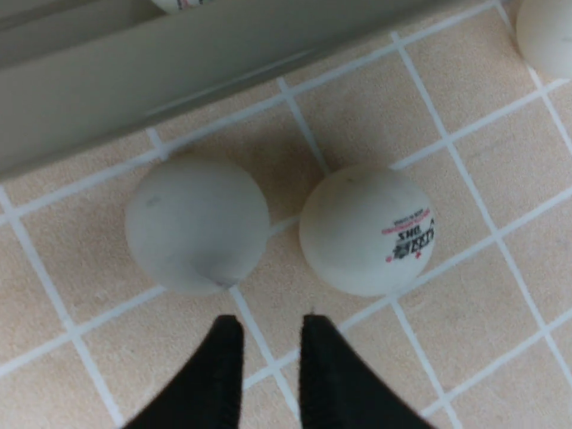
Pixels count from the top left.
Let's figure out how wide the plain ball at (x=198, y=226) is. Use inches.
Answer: The plain ball at (x=198, y=226): about 1.5 inches.
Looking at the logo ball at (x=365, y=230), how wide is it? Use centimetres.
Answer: roughly 3.9 centimetres
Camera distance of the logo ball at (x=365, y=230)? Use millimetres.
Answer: The depth is 145 millimetres.
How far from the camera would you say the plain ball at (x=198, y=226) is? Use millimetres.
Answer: Maybe 135 millimetres.
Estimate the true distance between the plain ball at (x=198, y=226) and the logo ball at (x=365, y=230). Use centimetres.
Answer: That's roughly 4.5 centimetres.
